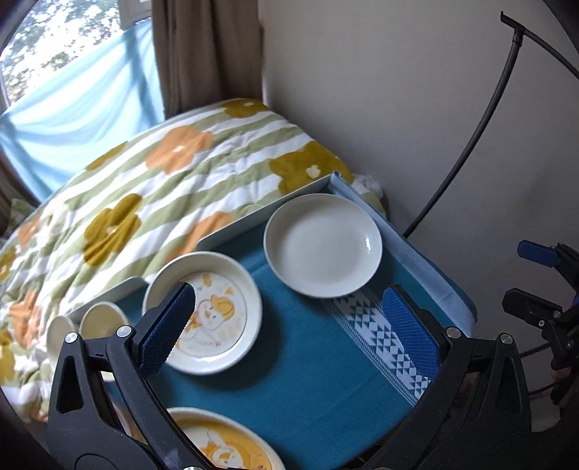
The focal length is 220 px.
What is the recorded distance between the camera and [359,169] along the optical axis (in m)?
0.78

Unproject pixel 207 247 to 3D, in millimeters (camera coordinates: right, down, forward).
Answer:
(-127, 39, 329)

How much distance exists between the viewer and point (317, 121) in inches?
32.90

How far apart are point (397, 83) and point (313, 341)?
0.63 metres

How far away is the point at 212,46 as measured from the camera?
771 millimetres

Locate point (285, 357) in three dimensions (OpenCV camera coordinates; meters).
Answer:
(-0.006, 0.177, 0.251)

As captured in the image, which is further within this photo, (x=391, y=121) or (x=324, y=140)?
(x=324, y=140)

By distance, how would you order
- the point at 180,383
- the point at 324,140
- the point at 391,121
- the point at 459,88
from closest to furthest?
the point at 180,383
the point at 459,88
the point at 391,121
the point at 324,140

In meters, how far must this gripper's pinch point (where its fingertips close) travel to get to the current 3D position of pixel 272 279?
0.20

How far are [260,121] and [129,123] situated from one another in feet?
2.50

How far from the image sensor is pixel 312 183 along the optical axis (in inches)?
15.22

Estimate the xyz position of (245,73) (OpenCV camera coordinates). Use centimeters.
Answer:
(-22.4, -76.3, 94.2)

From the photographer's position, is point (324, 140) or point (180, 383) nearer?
point (180, 383)

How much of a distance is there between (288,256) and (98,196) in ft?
2.67

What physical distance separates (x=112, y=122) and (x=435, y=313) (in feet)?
4.80

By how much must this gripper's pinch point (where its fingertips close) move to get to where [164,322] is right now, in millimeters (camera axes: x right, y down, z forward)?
(-49, 5, -60)

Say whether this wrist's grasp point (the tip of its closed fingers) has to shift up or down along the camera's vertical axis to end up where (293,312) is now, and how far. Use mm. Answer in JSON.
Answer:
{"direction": "down", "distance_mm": 91}

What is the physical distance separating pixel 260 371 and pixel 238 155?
698 mm

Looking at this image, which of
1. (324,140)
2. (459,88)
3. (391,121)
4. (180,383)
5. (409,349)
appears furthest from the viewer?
(324,140)

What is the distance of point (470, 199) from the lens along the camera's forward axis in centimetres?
44.3

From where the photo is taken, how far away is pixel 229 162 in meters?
0.75

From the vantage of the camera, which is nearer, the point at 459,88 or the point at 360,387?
the point at 360,387

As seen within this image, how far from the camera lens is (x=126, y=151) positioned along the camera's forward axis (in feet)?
2.47

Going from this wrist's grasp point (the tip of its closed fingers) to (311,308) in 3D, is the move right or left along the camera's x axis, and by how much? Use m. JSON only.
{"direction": "right", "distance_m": 0.030}

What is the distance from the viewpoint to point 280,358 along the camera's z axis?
0.25 m

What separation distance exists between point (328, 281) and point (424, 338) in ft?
0.84

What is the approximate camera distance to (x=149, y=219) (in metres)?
0.58
